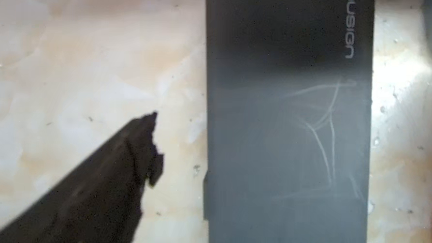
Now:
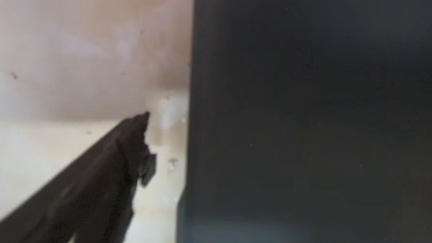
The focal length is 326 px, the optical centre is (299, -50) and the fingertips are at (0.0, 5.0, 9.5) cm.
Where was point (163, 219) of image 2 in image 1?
[192, 216]
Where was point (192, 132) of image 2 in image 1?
[209, 139]
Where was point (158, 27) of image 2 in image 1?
[182, 72]
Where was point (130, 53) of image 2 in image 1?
[166, 92]
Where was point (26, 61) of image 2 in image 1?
[99, 107]
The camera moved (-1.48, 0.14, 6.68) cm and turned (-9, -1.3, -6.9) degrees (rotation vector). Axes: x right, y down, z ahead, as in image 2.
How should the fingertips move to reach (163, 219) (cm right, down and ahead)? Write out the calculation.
Match in image 1: (192, 216)
Lens distortion: small
Without the rotation = (192, 216) rotated by (9, 1.3, 6.9) degrees = (186, 126)
Shift in y = 126 - 219 = -93 px
Pixels from centre = 126 - (-50) = 176 px
Depth = (focal length * move down - pixels from centre * move ahead) / shift = (326 * 0.14 - 176 * 6.68) / (-93) = (45.64 - 1175.68) / (-93) = -1130.04 / (-93) = 12.2 cm
Right of the camera ≈ -5.1 cm
Down from the camera ≈ 9.4 cm
From the fingertips = (right, down, depth) - fingertips = (-5.1, 9.4, 12.2) - (0.0, 5.0, 9.5) = (-5.1, 4.4, 2.7) cm
Would closing now pinch that exact spot? no
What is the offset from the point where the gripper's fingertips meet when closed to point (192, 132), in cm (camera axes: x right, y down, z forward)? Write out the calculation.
Match in image 1: (209, 139)
Lens distortion: small, but non-square pixels can throw off triangulation
Depth by eye ≈ 7.7 cm
Right of the camera ≈ -2.5 cm
Down from the camera ≈ 4.0 cm
From the fingertips = (right, down, depth) - fingertips = (-2.5, 4.0, 7.7) - (0.0, 5.0, 9.5) = (-2.5, -1.0, -1.8) cm
Would closing now pinch that exact spot? maybe
